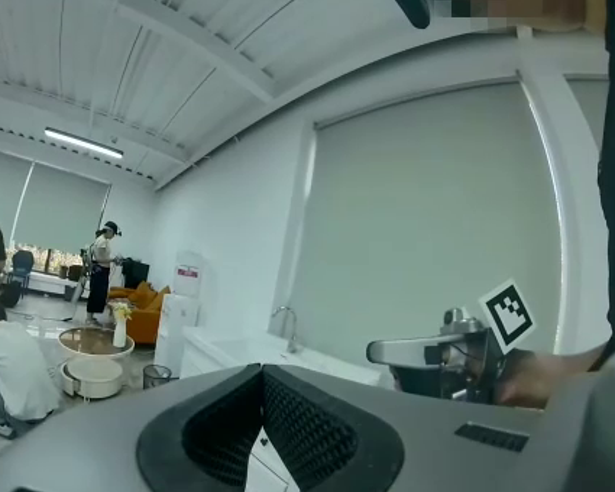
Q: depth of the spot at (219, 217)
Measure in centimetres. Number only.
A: 225.9
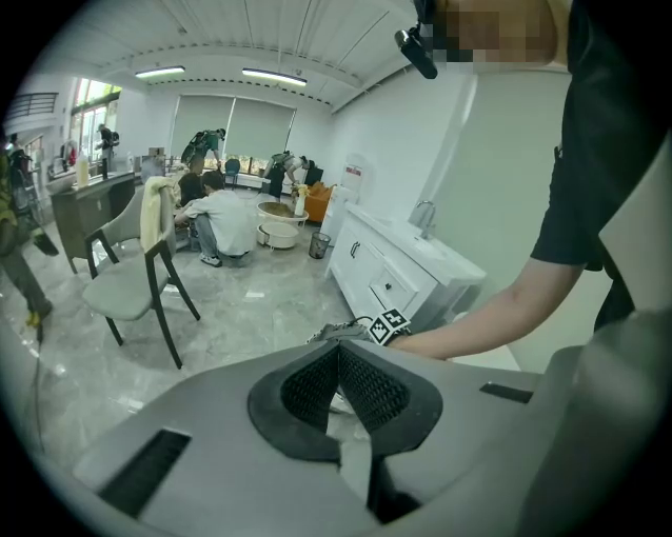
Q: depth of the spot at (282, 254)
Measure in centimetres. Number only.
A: 184.6
